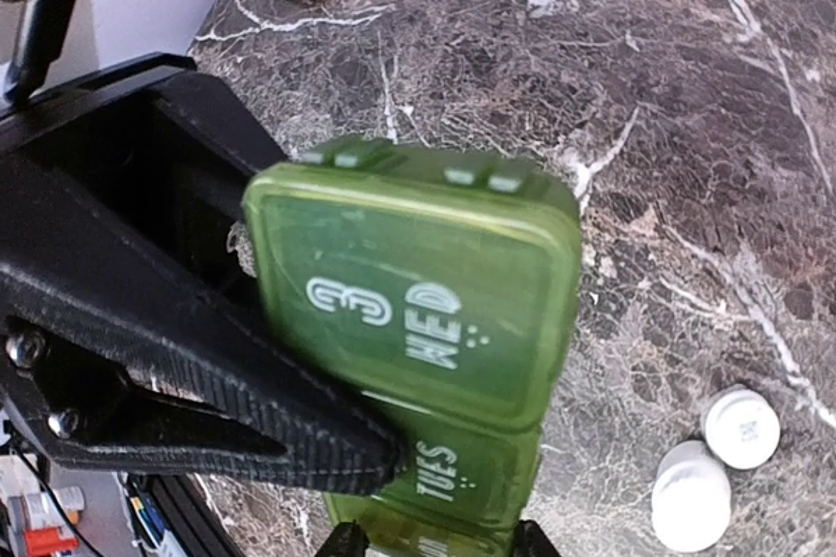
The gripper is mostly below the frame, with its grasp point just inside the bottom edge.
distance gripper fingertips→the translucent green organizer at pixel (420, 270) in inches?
That's about 2.8 inches.
